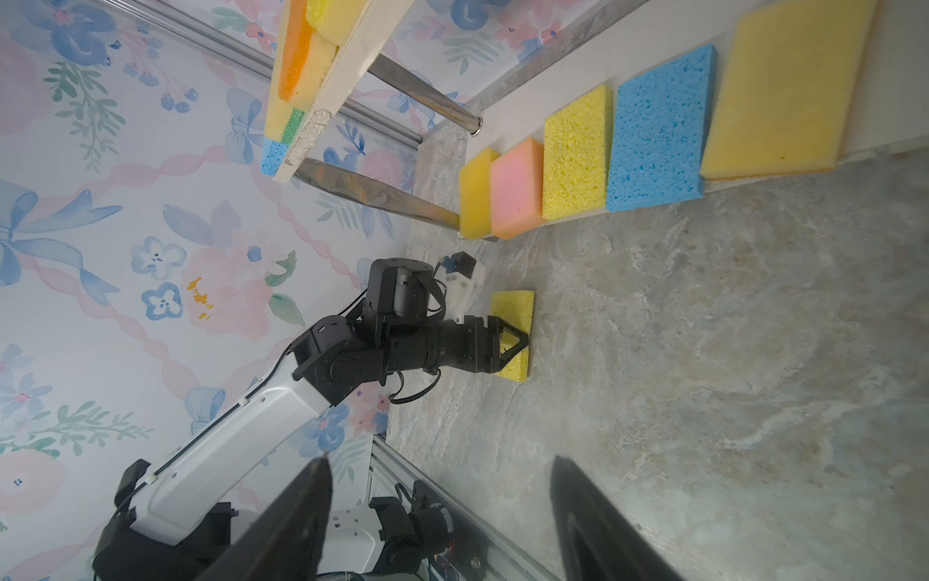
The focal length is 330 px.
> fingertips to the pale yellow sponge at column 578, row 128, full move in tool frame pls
right 16.0cm; up 7.6cm; forward 33.7cm
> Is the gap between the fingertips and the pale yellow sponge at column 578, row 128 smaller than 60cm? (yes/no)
yes
